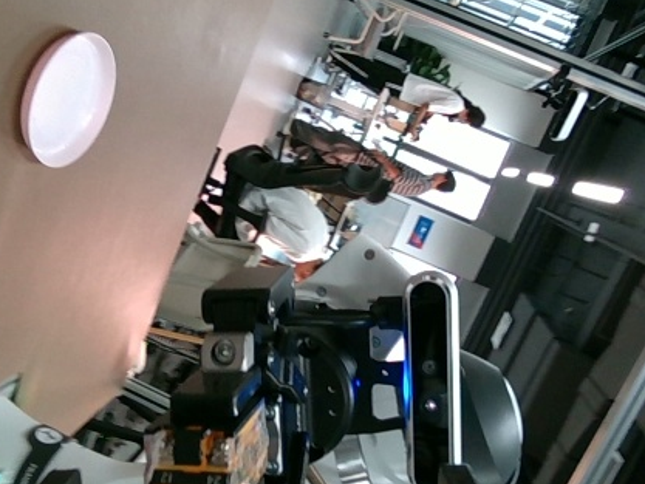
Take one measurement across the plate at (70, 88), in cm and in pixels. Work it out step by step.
Real span ≈ 18.3 cm
Edge pixels: (45, 165), (89, 33)
Span in the image = √((89 - 45)² + (165 - 33)²) = 139 px
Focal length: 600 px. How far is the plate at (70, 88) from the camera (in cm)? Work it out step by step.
Distance = focal length · real span / span in the image = 600 · 18.3 / 139 = 79.0 cm
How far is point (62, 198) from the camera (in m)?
0.914
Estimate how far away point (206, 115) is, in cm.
136.2
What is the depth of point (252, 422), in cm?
22.0
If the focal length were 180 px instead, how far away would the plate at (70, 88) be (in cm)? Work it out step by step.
Distance = focal length · real span / span in the image = 180 · 18.3 / 139 = 23.7 cm
